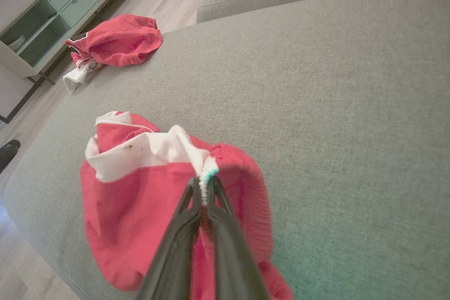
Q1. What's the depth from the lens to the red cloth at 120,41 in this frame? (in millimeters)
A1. 381mm

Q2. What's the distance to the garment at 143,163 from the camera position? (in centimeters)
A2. 16.5cm

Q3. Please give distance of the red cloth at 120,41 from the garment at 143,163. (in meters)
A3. 0.336m

